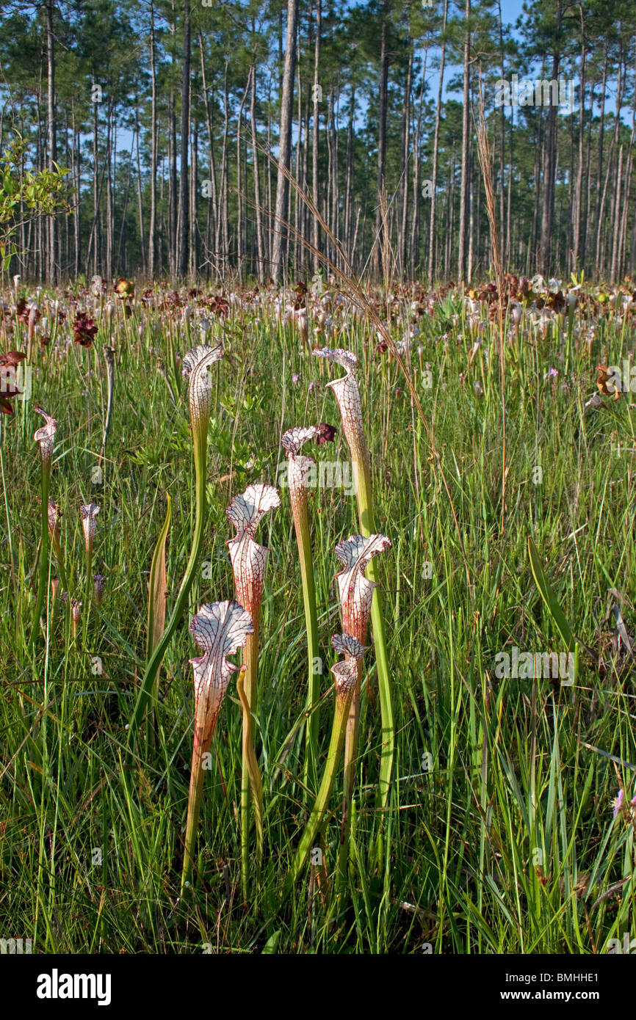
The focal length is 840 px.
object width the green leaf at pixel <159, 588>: 0.8 inches
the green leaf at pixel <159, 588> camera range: 47.9 inches
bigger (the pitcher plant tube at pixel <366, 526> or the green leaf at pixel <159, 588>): The pitcher plant tube
